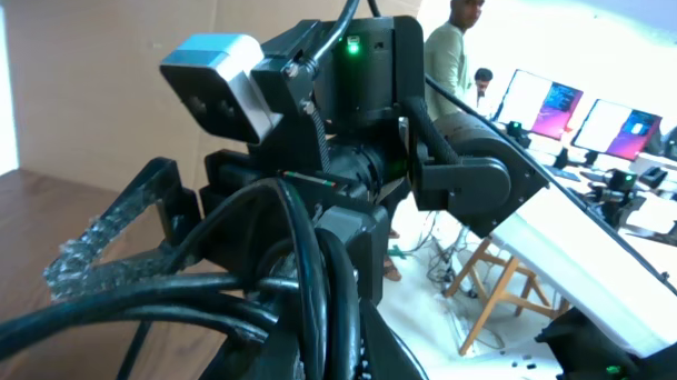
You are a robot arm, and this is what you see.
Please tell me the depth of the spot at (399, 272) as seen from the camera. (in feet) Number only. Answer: 8.1
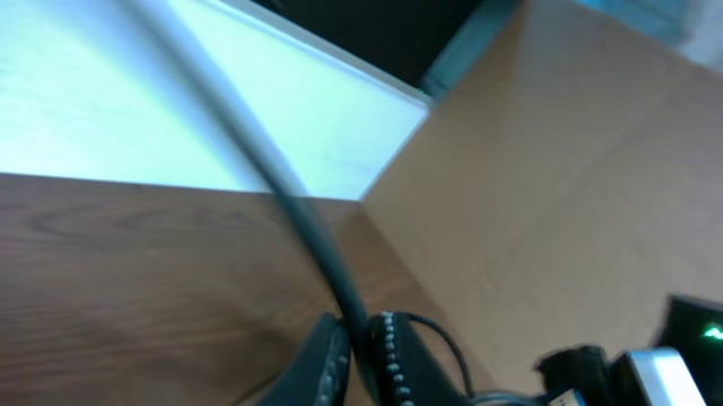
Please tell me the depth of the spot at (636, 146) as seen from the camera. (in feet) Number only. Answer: 2.5
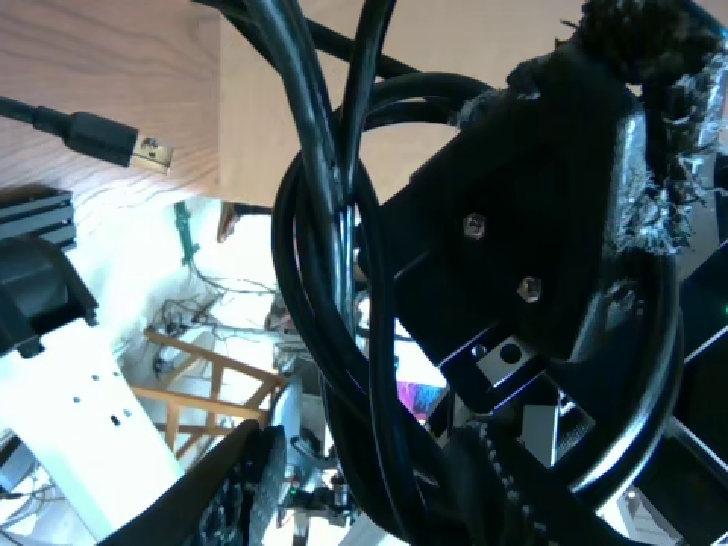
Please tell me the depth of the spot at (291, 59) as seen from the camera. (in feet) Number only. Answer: 0.3
